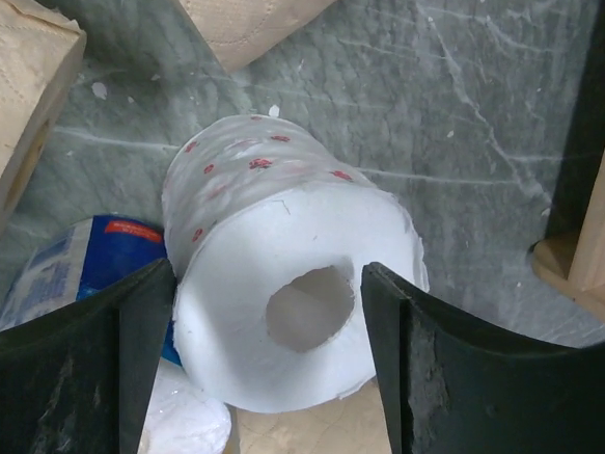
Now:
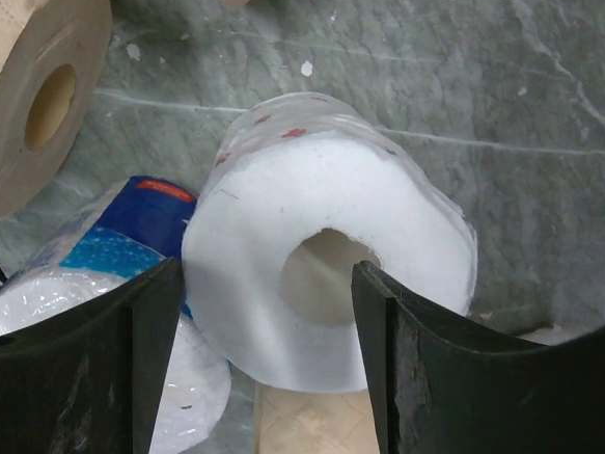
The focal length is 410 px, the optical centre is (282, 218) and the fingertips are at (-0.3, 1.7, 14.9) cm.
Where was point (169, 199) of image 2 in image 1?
[142, 243]
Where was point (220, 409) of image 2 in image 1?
[220, 451]
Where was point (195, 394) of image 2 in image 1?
[200, 442]
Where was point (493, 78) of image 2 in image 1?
[429, 123]
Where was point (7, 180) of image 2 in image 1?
out of view
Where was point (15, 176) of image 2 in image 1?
out of view
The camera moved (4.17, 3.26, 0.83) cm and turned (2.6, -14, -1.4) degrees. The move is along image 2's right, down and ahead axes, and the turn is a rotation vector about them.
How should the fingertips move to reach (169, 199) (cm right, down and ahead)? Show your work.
Same point in image 1: (142, 243)
Lens distortion: small
Corrected for the turn = (142, 243) rotated by (-2.6, 14, 1.4) degrees = (246, 258)
Disparity in x = 246 - 169 = 77 px
Pixels from centre = 246 - 282 = -36 px
Depth = (focal length · move right - pixels from centre · move ahead) / disparity = (410 · 4.17 - (-36) · 0.83) / 77 = (1709.7 - (-29.88)) / 77 = 1739.58 / 77 = 22.6 cm
Right of the camera = (x - centre x) · depth / focal length = (169 - 282) · 22.6 / 410 = -6.2 cm
Down from the camera = (y - centre y) · depth / focal length = (199 - 218) · 22.6 / 410 = -1.0 cm
From the fingertips = (right, down, depth) - fingertips = (-6.2, -1.0, 22.6) - (-0.3, 1.7, 14.9) = (-5.9, -2.7, 7.7) cm
Between the fingers? no
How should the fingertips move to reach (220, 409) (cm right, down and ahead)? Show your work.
Same point in image 1: (220, 451)
Lens distortion: small
Corrected for the turn = (220, 451) rotated by (-2.6, 14, 1.4) degrees = (314, 474)
Disparity in x = 314 - 220 = 94 px
Pixels from centre = 314 - 282 = 32 px
Depth = (focal length · move right - pixels from centre · move ahead) / disparity = (410 · 4.17 - 32 · 0.83) / 94 = (1709.7 - 26.56) / 94 = 1683.14 / 94 = 17.9 cm
Right of the camera = (x - centre x) · depth / focal length = (220 - 282) · 17.9 / 410 = -2.7 cm
Down from the camera = (y - centre y) · depth / focal length = (409 - 218) · 17.9 / 410 = 8.3 cm
From the fingertips = (right, down, depth) - fingertips = (-2.7, 8.3, 17.9) - (-0.3, 1.7, 14.9) = (-2.4, 6.6, 3.0) cm
Between the fingers? no
